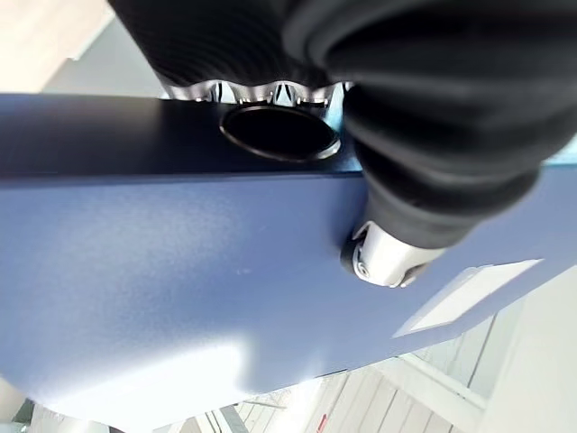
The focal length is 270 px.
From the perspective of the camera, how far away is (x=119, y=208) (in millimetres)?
68

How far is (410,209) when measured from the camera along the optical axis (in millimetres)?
66

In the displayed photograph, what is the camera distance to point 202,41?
0.064 metres

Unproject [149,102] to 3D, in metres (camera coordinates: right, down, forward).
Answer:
(-0.047, -0.039, 0.087)

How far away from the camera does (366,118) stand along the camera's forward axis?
0.203ft

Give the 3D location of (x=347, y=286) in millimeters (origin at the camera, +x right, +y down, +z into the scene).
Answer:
(25, 30, 131)

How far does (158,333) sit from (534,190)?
0.166 meters

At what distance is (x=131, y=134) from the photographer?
7.4 cm

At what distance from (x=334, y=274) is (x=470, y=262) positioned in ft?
0.298

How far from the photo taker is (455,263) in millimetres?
150

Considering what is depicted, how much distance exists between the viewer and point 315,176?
0.077m

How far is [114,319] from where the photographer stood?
96mm

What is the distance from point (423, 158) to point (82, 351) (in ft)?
0.447

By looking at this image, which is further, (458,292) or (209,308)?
(458,292)

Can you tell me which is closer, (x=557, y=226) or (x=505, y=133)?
(x=505, y=133)

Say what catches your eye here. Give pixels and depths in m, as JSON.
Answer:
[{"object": "blue cover", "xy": [181, 270], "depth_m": 0.087}]

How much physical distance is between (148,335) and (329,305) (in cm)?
8.3

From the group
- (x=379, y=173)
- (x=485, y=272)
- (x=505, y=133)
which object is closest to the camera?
(x=505, y=133)
